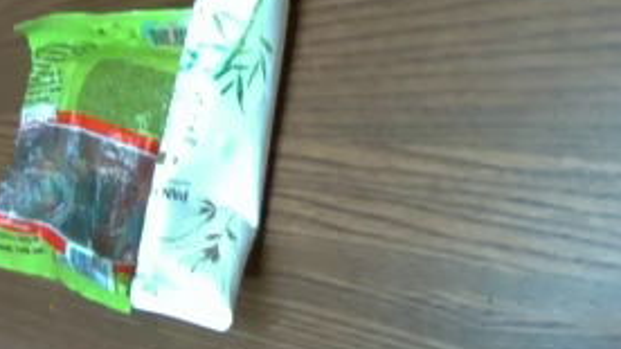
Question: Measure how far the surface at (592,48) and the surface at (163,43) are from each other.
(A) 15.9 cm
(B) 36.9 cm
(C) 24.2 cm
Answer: (C)

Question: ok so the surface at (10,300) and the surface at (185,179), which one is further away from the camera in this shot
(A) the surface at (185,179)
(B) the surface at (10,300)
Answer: (B)

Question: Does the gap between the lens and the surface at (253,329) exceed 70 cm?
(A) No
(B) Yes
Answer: (A)

